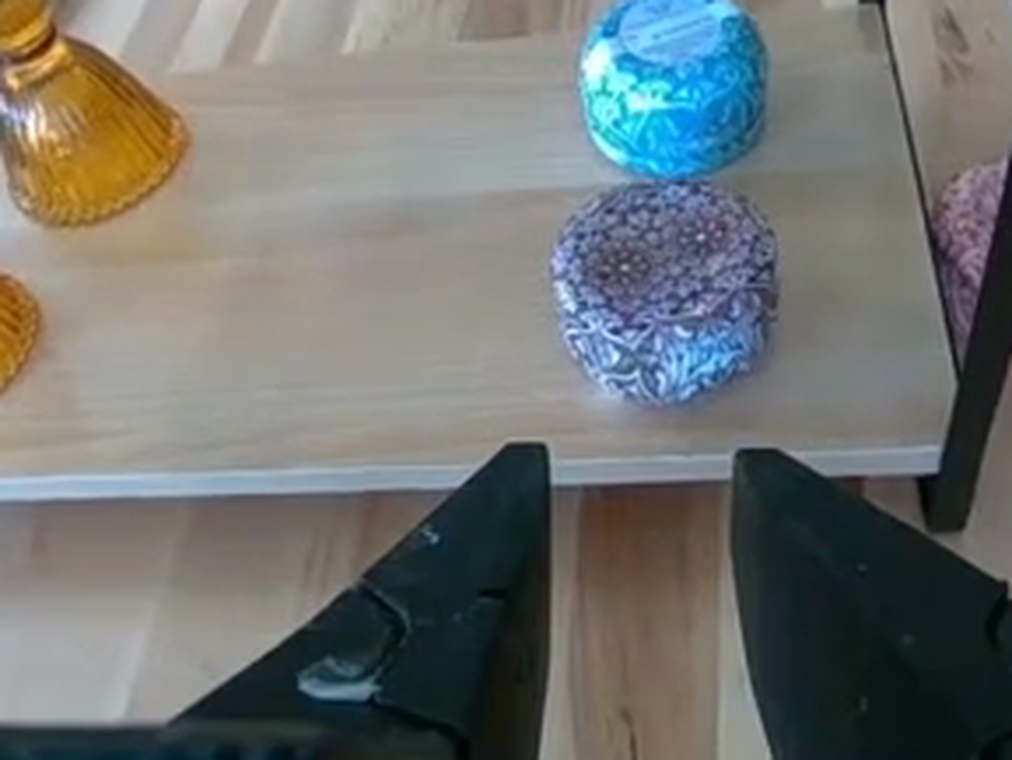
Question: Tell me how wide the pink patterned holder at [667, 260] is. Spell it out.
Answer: Six centimetres.

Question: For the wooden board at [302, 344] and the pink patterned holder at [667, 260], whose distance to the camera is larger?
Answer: The wooden board.

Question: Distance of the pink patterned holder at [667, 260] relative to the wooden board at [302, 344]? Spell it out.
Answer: Thirteen centimetres.

